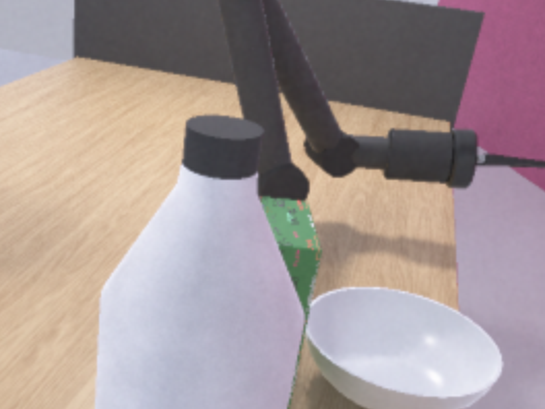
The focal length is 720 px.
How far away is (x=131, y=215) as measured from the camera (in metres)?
0.933

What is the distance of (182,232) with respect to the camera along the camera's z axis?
27.2cm

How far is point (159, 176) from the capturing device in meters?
1.078

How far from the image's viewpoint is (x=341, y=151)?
942mm

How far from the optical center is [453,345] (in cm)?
69.8
